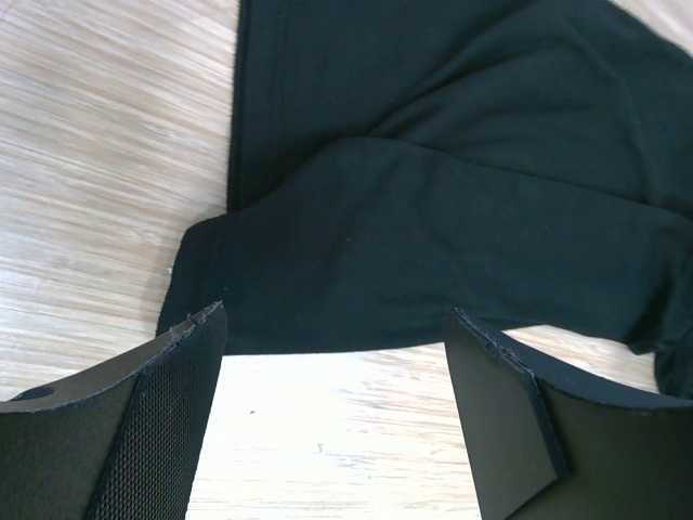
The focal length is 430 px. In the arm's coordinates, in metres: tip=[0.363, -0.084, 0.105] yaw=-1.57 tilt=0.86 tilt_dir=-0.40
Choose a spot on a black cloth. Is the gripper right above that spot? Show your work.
Black cloth: at (478, 156)
Going straight down, the gripper lands at: (269, 280)
Gap right in the image ≈ 0.140 m
Gap up in the image ≈ 0.074 m
Image right, in the arm's axes = (cos(yaw), sin(yaw)) = (cos(-1.57), sin(-1.57)) = (0.001, -1.000)
Image up, in the arm's axes = (-sin(yaw), cos(yaw)) = (1.000, 0.001)
Move = gap right * image right + gap up * image up = 0.140 * (0.001, -1.000) + 0.074 * (1.000, 0.001) = (0.074, -0.140) m
Goal = tip + move = (0.363, -0.084) + (0.074, -0.140) = (0.437, -0.224) m
Length of the move = sqrt(0.074^2 + (-0.140)^2) = 0.158 m
Lined up (within 0.02 m)? 0.158 >= 0.02, so no
